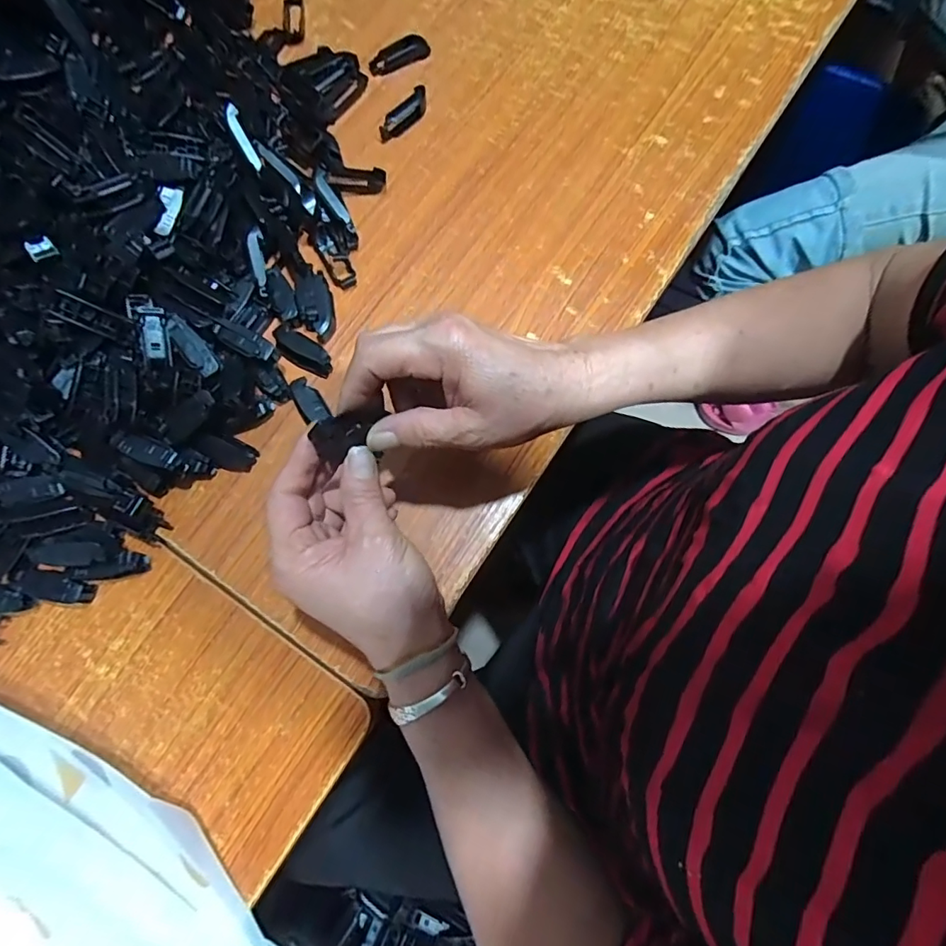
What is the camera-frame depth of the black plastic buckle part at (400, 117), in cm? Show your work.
Edges: (380, 138), (426, 94)
Real size across the line of sight ≈ 5.5 cm
Apparent size = √((426 − 380)² + (138 − 94)²) = 64 px
Focal length ≈ 500 px
Distance = focal length × real size ÷ apparent size = 500 × 5.5 ÷ 64 = 43.0 cm
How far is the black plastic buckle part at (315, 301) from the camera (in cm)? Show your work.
Edges: (308, 270), (323, 341)
Real size across the line of sight ≈ 5.7 cm
Apparent size = √((323 − 308)² + (341 − 270)²) = 73 px
Distance = focal length × real size ÷ apparent size = 500 × 5.7 ÷ 73 = 39.0 cm
